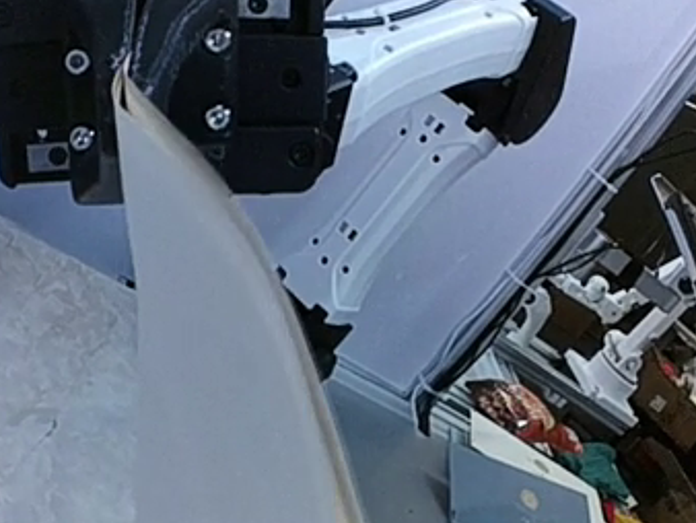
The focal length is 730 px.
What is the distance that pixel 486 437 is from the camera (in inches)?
34.34

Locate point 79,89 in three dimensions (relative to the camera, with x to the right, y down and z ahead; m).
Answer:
(-0.073, -0.049, 0.190)

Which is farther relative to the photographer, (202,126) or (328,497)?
(202,126)

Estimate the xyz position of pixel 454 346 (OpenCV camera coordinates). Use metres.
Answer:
(0.131, 0.103, 0.886)

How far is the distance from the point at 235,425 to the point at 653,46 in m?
0.787

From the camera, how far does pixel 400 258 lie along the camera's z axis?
2.734 ft

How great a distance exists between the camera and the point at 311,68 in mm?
212

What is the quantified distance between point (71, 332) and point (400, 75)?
1.254 feet

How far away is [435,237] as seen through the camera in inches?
32.52

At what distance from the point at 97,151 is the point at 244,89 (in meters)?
0.046

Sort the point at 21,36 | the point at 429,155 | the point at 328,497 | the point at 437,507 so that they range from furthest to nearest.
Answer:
the point at 437,507, the point at 429,155, the point at 21,36, the point at 328,497

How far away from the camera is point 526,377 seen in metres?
1.310

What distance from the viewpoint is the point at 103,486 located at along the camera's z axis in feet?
1.587

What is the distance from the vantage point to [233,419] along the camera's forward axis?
9.4 centimetres

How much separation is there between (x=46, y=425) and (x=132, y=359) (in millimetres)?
141

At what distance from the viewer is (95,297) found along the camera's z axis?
0.676m

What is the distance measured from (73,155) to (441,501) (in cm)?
65.0

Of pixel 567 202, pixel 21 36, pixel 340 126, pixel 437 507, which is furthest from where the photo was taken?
pixel 567 202

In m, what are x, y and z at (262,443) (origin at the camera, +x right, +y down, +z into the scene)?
(-0.010, 0.022, 0.087)

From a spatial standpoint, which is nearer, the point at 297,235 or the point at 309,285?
the point at 309,285

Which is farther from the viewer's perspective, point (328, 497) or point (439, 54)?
point (439, 54)

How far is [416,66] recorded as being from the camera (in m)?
0.401

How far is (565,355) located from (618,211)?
2.330 ft
